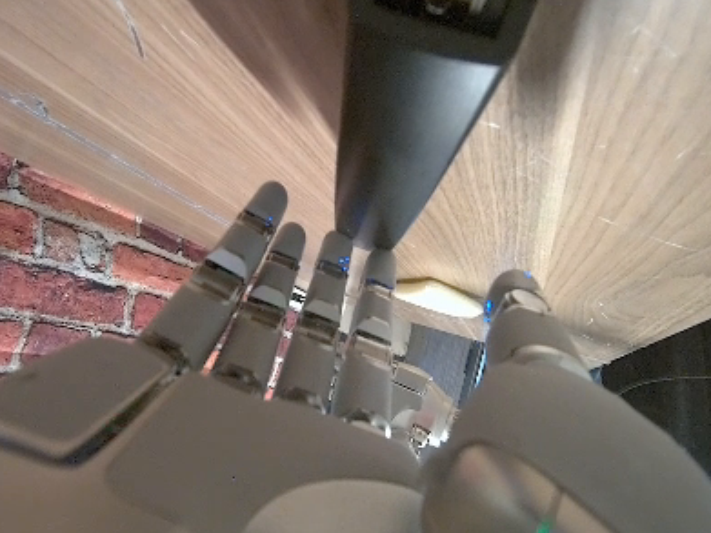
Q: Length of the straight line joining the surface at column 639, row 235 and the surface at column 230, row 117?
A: I get 21.7 cm.
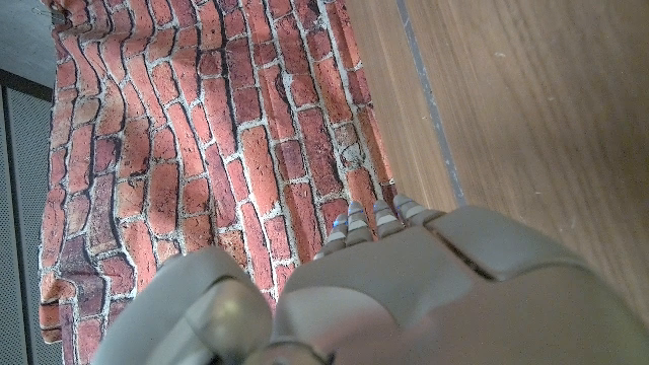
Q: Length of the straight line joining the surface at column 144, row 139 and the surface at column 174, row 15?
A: I get 37.2 cm.
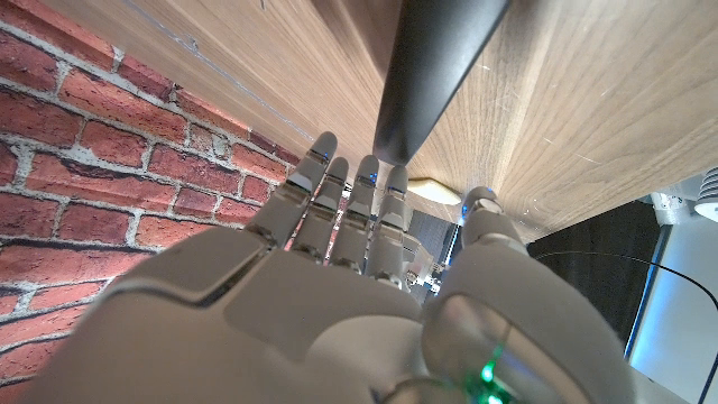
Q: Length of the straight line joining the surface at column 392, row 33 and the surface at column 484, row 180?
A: I get 24.8 cm.
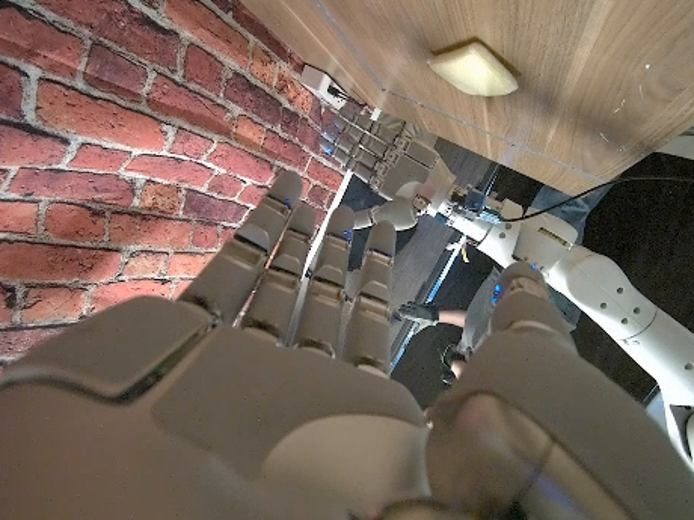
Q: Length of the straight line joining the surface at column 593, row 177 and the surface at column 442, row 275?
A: I get 146.9 cm.
